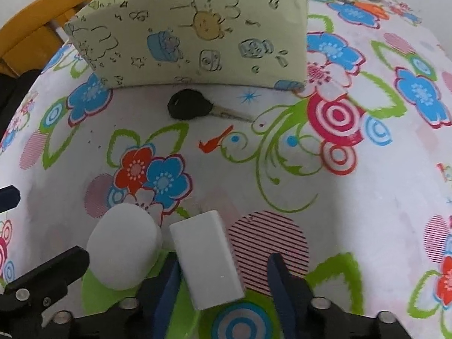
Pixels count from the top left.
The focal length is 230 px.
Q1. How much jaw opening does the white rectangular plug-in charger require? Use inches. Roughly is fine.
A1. 1

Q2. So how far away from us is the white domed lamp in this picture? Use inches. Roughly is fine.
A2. 5

